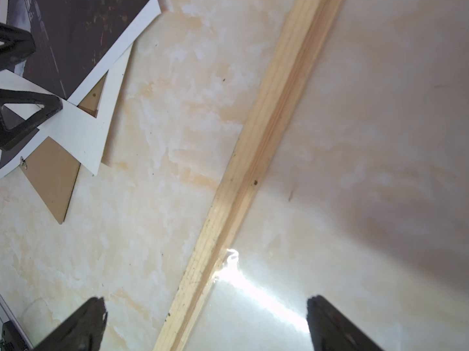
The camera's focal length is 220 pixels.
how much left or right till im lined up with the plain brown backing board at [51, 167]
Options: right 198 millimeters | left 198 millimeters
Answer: left 198 millimeters
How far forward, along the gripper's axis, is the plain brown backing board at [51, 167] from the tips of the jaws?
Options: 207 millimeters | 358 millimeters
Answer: 207 millimeters
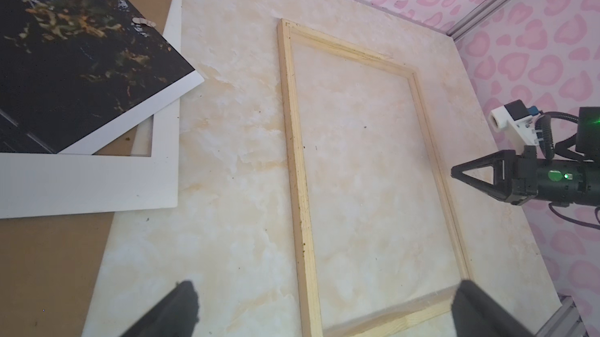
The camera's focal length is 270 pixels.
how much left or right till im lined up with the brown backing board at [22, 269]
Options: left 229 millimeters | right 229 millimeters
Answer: left 229 millimeters
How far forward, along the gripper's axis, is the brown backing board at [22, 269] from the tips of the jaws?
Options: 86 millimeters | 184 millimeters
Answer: 86 millimeters
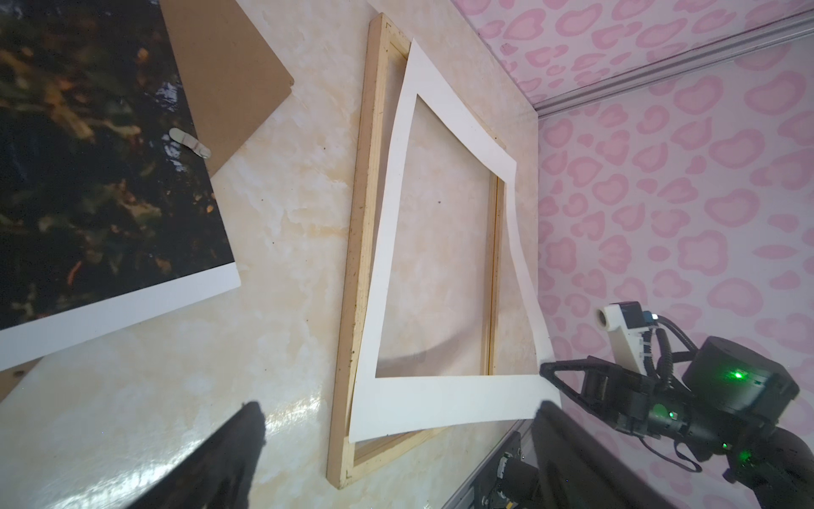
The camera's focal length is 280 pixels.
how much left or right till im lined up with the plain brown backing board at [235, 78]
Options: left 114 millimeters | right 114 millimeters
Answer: left 114 millimeters
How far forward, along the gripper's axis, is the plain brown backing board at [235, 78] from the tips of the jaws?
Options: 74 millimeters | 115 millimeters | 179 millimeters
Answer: 179 millimeters
